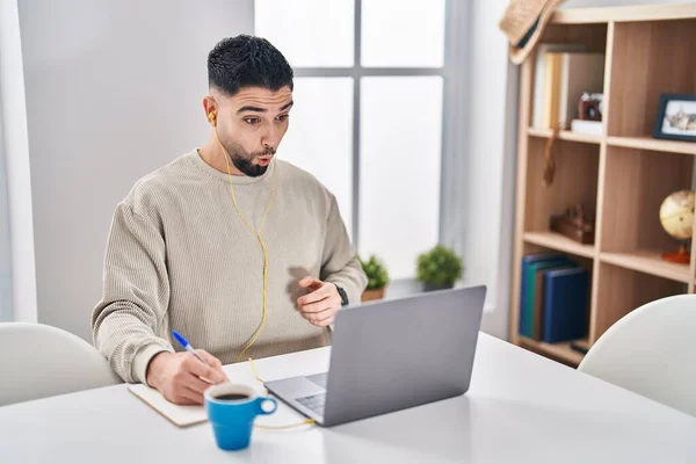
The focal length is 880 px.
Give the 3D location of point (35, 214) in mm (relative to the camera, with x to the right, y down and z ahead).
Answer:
(-884, -51, 2479)

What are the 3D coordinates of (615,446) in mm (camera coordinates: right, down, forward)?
(412, 330, 1351)

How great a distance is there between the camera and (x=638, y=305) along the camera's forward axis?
3.09 metres

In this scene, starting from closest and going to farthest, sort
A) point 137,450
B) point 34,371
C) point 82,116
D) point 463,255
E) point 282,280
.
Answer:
1. point 137,450
2. point 34,371
3. point 282,280
4. point 82,116
5. point 463,255

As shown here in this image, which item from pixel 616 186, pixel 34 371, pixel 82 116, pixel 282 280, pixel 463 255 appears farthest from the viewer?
pixel 463 255

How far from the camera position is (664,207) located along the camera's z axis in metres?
2.84

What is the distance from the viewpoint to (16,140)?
8.05ft

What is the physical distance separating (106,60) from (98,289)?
668mm

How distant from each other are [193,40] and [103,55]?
0.90ft

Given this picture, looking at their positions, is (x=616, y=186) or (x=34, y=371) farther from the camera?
(x=616, y=186)

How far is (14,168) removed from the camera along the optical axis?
97.7 inches

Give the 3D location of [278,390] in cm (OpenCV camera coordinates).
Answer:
(-12, 27, 152)

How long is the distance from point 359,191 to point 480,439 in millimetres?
2030

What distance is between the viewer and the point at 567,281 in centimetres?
328

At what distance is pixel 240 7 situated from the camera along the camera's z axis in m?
2.69

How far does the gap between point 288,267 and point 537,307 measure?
1.64 m

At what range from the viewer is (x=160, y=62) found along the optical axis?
2.58 meters

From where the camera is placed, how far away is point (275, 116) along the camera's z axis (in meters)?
1.89

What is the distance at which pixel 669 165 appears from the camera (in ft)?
10.0

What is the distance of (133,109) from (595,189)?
6.00 ft

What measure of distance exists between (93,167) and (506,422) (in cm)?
157

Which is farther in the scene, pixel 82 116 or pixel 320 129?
pixel 320 129

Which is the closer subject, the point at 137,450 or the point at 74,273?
the point at 137,450
